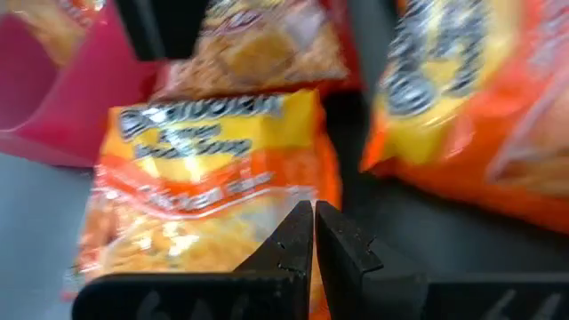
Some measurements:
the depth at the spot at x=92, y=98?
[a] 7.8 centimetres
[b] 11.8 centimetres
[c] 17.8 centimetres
[c] 17.8 centimetres
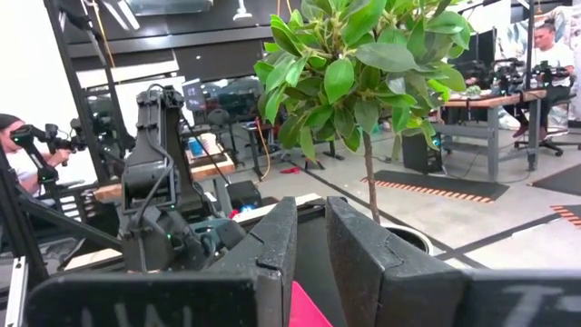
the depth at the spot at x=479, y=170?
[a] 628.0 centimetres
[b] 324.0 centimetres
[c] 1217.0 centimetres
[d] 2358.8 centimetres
[b] 324.0 centimetres
